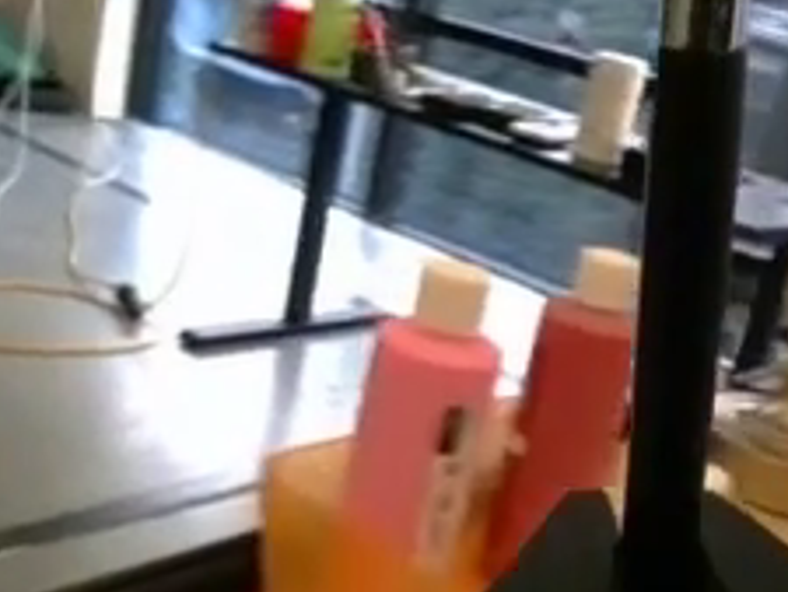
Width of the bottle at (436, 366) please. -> Approx. 45 millimetres
